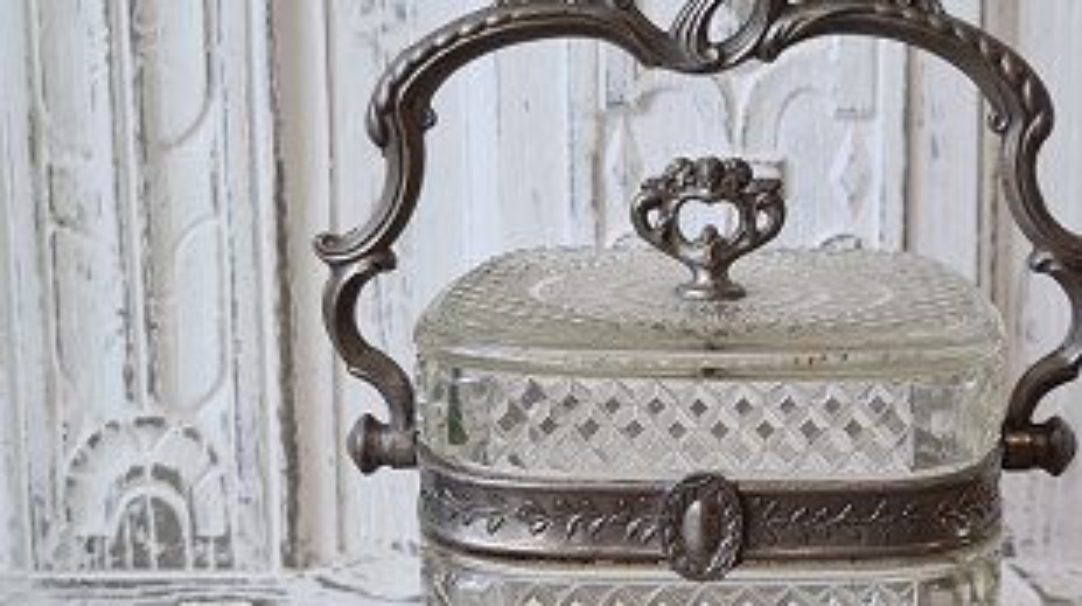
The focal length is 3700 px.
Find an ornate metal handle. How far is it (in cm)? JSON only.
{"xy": [716, 43], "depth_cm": 78.5}
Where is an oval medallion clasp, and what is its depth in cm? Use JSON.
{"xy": [702, 527], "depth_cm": 74.7}
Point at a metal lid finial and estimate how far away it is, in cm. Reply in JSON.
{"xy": [709, 243], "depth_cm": 77.3}
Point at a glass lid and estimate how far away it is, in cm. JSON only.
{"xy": [712, 327], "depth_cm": 75.4}
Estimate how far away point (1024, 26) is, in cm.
98.0
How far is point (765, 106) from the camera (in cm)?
98.7
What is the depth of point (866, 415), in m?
0.76
